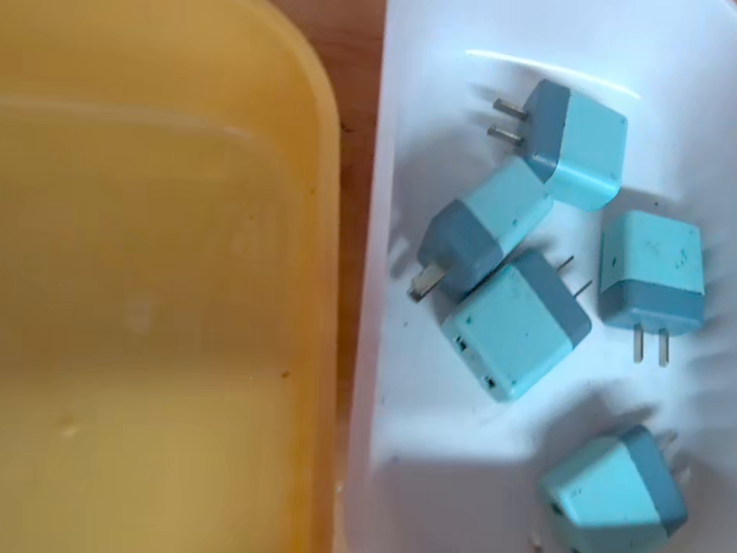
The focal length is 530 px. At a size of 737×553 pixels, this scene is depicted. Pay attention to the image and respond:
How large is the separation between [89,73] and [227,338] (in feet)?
0.317

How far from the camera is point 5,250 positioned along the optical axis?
0.219 m

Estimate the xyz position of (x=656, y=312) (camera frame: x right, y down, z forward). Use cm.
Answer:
(12.0, 1.4, 20.1)

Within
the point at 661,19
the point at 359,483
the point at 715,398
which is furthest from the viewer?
the point at 661,19

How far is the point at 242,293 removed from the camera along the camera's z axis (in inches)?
8.65

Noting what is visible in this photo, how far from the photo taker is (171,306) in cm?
21.7

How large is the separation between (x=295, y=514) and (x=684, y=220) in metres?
0.212

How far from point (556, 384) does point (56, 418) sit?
0.179 metres

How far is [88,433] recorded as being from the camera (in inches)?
8.07

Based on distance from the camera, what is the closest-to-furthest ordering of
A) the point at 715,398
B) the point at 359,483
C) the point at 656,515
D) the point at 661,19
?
the point at 359,483, the point at 656,515, the point at 715,398, the point at 661,19

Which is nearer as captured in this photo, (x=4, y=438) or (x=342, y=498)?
(x=342, y=498)

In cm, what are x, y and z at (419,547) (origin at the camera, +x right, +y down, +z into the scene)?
(1.9, 9.4, 19.4)

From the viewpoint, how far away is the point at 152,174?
22.9 cm

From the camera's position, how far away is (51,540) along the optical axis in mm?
196

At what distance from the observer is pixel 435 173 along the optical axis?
0.240 meters

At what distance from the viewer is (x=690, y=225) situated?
0.214 metres

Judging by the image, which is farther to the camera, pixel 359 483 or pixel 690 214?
pixel 690 214

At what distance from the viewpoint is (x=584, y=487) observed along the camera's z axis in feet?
0.592

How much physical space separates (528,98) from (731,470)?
183 millimetres

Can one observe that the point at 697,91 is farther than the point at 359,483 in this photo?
Yes

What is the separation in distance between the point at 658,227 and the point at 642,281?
27mm

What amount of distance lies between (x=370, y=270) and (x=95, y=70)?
0.126 m

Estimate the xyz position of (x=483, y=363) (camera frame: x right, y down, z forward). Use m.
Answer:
(0.044, 0.031, 0.196)
